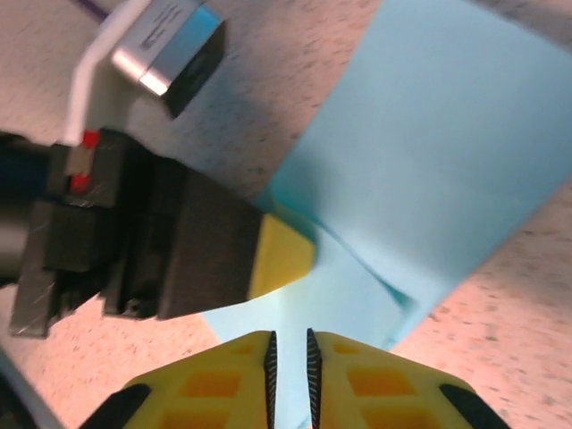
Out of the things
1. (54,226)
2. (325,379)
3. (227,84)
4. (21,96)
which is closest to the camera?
(325,379)

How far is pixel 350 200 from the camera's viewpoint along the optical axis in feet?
0.531

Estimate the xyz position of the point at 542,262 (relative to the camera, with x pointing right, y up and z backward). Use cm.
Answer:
(9.2, -1.6, -12.5)

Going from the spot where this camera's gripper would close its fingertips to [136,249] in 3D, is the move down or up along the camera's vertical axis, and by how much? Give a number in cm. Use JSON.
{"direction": "up", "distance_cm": 2.2}

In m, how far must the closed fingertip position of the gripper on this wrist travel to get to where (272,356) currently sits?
0.017

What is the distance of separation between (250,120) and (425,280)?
120 millimetres

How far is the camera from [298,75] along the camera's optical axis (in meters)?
0.176

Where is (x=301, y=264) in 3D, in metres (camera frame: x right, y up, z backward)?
(0.006, -0.021, -0.159)

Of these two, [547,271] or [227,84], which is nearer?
[547,271]

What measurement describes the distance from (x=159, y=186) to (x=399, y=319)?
11.3 cm

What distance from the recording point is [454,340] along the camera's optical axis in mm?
140

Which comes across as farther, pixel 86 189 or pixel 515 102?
pixel 515 102

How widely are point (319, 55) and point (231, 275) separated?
4.45 inches

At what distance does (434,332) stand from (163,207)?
0.395ft

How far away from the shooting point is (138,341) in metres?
0.240

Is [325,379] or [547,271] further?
[547,271]

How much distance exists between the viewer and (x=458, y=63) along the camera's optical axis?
13.9 cm

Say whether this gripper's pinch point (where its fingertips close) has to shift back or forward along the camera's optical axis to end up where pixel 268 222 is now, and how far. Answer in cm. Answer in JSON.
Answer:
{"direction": "forward", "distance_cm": 4.6}

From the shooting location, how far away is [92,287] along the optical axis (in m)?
0.125

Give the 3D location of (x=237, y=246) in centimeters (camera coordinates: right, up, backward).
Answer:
(-1.9, -1.1, -13.6)

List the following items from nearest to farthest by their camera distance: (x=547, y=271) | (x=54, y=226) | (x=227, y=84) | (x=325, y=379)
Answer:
1. (x=325, y=379)
2. (x=54, y=226)
3. (x=547, y=271)
4. (x=227, y=84)

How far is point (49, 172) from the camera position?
10.5 centimetres

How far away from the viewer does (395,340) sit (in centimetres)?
15.2

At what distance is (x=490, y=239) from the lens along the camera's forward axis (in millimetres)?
134

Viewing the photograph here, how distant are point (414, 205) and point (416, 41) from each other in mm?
69

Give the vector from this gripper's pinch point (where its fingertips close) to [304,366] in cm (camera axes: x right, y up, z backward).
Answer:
(0.7, -4.0, -8.1)

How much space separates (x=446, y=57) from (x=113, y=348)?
274 mm
